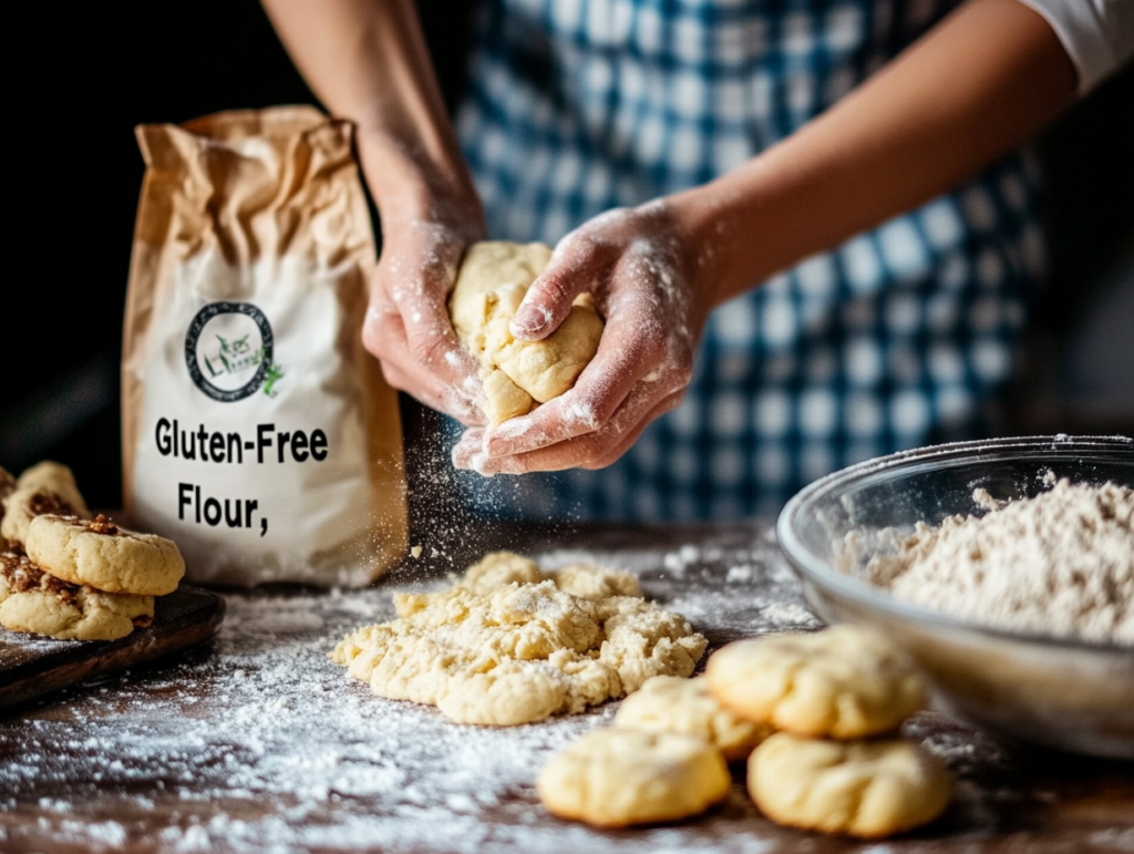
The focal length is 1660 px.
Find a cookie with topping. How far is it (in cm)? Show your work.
Pixel: (104, 555)
Opposite edges: (28, 536), (184, 574)
Size in pixels = √((184 − 28)² + (574 − 536)²) = 161 px
Real size ≈ 7.1 cm
Depth = focal length × real size / size in pixels = 1660 × 7.1 / 161 = 73.2 cm
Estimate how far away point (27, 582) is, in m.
0.739
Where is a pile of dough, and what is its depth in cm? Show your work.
Pixel: (521, 645)
Opposite edges: (330, 655), (698, 634)
Size in pixels = √((698 − 330)² + (655 − 634)²) = 369 px
Real size ≈ 16.2 cm
Depth = focal length × real size / size in pixels = 1660 × 16.2 / 369 = 72.9 cm
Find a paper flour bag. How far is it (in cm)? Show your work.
Pixel: (258, 355)
Opposite edges: (232, 113), (282, 579)
Size in pixels = √((282 − 232)² + (579 − 113)²) = 469 px
Real size ≈ 24.1 cm
Depth = focal length × real size / size in pixels = 1660 × 24.1 / 469 = 85.3 cm
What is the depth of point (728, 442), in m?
1.062
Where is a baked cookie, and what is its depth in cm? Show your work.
Pixel: (818, 682)
Opposite edges: (705, 674), (924, 690)
Size in pixels = √((924 − 705)² + (690 − 674)²) = 220 px
Real size ≈ 7.9 cm
Depth = focal length × real size / size in pixels = 1660 × 7.9 / 220 = 59.6 cm
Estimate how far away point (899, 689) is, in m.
0.600
